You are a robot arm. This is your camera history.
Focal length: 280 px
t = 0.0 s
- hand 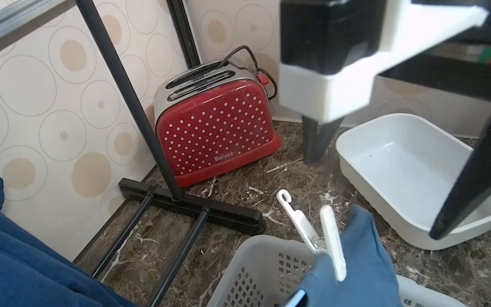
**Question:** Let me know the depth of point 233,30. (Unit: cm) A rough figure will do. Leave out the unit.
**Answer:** 76

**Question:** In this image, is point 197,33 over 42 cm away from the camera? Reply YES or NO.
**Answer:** YES

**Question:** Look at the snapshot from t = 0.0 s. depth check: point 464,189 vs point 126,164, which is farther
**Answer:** point 126,164

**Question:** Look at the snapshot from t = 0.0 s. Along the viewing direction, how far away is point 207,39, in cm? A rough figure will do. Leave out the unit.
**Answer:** 81

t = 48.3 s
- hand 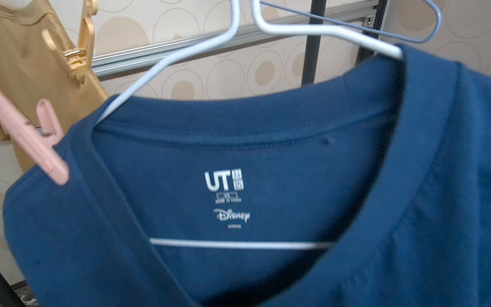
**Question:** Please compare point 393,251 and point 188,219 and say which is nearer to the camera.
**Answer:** point 393,251

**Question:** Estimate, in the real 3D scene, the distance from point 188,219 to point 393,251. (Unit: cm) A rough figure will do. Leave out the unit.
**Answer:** 13

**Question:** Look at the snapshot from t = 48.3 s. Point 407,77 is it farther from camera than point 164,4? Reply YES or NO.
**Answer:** NO

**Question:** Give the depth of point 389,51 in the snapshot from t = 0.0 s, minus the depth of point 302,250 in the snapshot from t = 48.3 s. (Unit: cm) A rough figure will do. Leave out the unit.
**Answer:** -7

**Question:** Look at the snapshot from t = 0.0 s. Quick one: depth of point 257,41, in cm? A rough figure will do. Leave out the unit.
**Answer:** 75

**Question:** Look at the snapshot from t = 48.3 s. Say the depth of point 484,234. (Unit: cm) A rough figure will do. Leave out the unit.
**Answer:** 16

